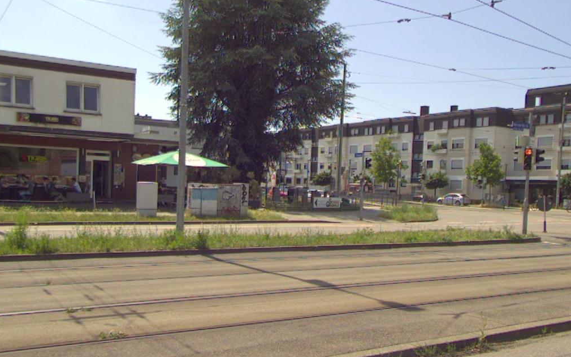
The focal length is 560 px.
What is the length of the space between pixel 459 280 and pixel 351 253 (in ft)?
10.1

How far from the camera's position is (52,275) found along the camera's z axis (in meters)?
7.72

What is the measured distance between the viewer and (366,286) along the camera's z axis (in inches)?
330

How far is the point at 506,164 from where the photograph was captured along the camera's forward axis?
260 feet

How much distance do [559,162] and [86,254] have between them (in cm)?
7908

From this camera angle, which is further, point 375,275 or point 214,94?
point 214,94

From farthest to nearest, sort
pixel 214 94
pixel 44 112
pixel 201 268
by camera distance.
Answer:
pixel 214 94 → pixel 44 112 → pixel 201 268

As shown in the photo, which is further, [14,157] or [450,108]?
[450,108]

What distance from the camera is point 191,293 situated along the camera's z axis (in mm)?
7232

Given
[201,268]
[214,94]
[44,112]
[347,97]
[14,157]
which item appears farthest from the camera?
[347,97]

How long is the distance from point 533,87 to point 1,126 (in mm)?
72057

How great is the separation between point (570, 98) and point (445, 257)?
69.2 m

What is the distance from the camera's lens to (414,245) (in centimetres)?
1458

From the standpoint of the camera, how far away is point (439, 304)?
720 centimetres

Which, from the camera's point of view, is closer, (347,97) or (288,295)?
(288,295)

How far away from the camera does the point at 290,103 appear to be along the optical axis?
3864 cm

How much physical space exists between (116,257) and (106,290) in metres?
3.20

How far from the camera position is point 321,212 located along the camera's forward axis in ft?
93.7

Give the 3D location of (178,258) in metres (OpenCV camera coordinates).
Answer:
(-2.00, 1.43, 10.19)

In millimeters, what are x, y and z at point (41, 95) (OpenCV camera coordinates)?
(-11711, -3847, 25931)

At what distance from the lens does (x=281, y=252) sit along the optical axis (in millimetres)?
11696

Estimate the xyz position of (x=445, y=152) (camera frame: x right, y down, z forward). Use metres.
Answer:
(22.59, -3.47, 82.51)

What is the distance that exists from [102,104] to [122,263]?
20200mm
